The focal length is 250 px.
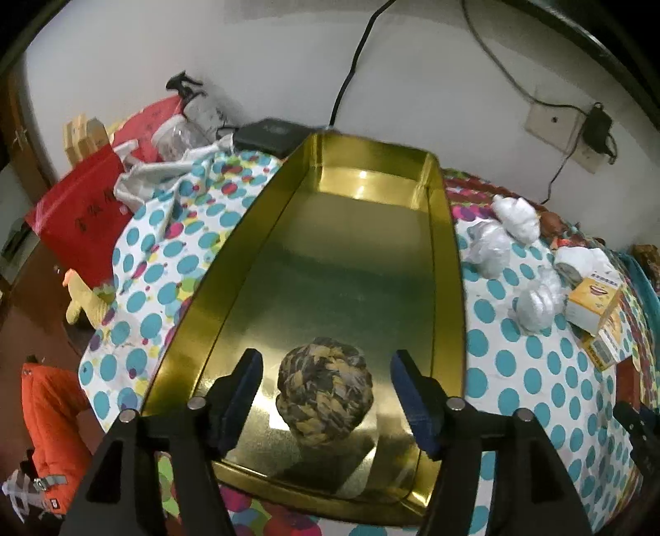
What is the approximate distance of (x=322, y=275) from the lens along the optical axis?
20.6 cm

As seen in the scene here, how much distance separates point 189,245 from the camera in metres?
0.230

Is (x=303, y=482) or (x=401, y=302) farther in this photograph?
(x=401, y=302)

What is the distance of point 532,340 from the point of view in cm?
17.3

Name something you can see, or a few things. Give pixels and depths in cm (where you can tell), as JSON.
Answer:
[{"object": "gold tin tray", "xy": [443, 247], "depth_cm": 19.1}, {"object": "braided yellow-and-grey rope ball", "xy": [326, 389]}]

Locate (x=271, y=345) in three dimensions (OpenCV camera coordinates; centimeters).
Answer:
(-3.7, 4.2, 16.9)

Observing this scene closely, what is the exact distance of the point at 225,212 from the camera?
257mm

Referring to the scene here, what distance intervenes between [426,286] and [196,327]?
17.7 cm

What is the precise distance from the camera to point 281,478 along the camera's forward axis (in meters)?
0.118

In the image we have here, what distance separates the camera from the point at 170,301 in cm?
19.0

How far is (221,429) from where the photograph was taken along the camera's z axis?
0.212 ft

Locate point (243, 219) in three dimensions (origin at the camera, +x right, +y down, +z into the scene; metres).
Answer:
(-0.058, -0.046, 0.169)

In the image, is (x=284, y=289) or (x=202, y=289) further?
(x=284, y=289)

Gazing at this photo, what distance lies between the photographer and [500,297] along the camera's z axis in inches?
7.87

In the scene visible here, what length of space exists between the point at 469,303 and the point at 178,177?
0.403 metres

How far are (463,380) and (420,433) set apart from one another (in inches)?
1.96

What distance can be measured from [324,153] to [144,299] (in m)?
0.262

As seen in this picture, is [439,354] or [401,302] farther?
[401,302]
